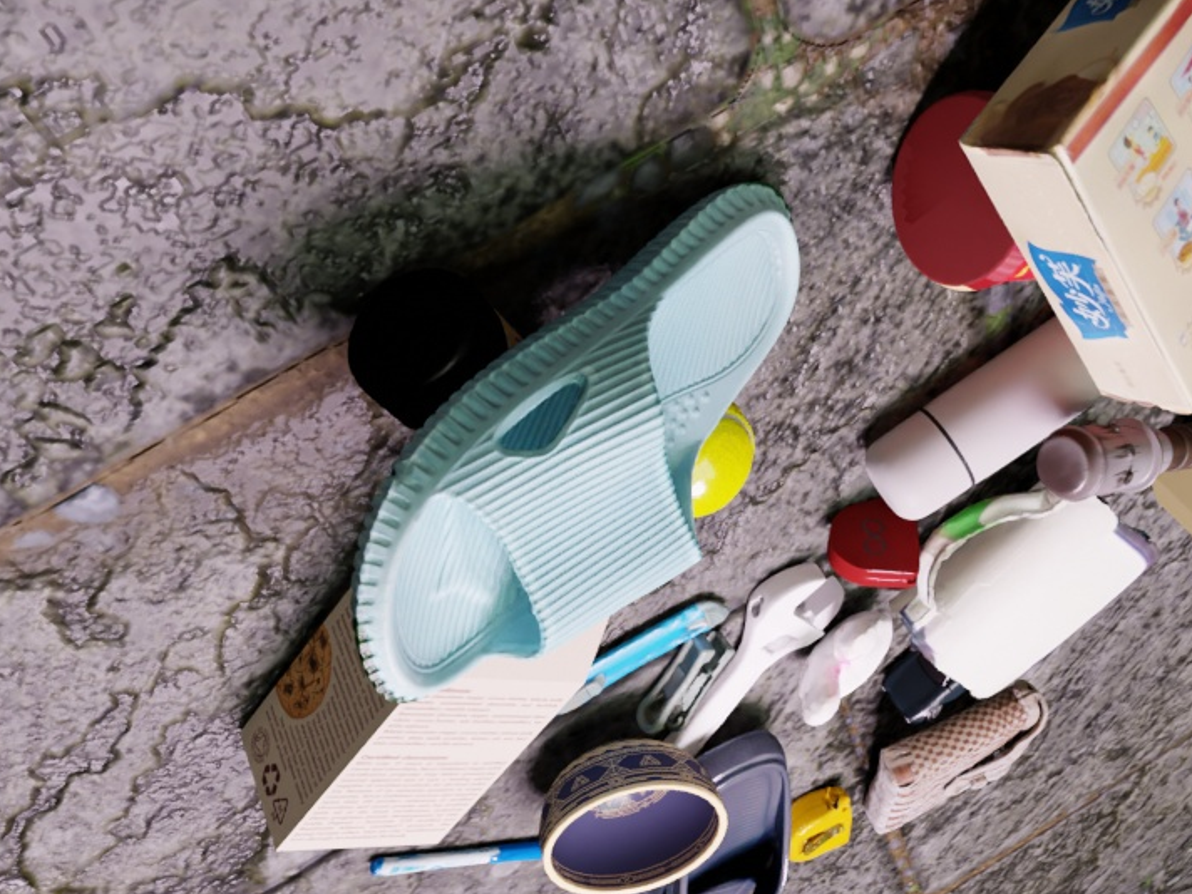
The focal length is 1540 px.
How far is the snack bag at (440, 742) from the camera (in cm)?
73.2
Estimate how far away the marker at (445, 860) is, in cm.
95.3
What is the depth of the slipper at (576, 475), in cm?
61.6
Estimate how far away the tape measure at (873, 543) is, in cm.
88.5
